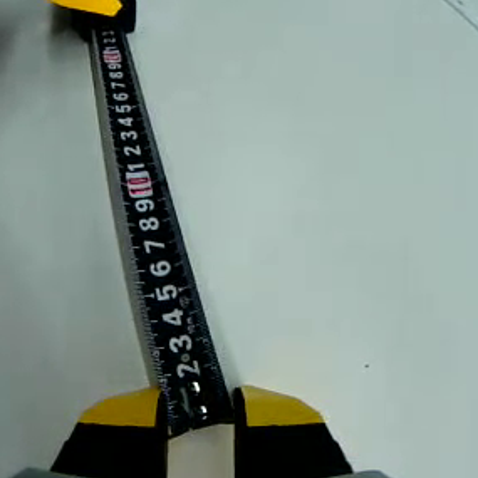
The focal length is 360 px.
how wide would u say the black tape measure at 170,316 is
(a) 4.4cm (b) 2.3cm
b
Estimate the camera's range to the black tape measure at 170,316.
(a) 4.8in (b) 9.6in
a
